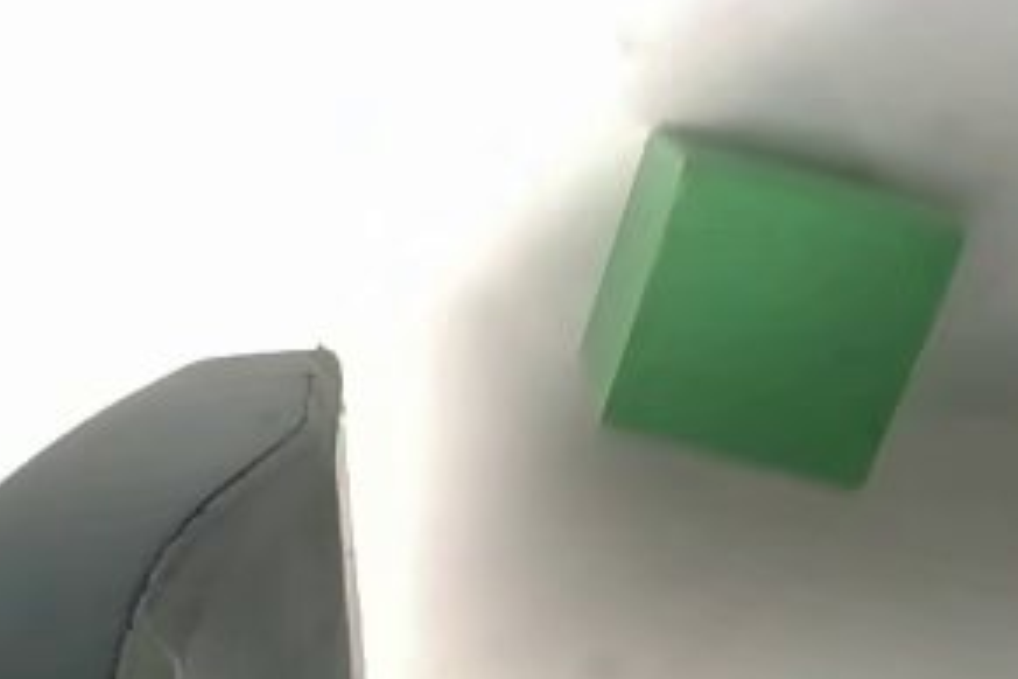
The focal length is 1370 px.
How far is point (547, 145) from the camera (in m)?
0.22
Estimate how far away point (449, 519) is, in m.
0.25
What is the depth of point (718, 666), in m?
0.26
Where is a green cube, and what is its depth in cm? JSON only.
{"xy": [774, 309], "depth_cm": 19.1}
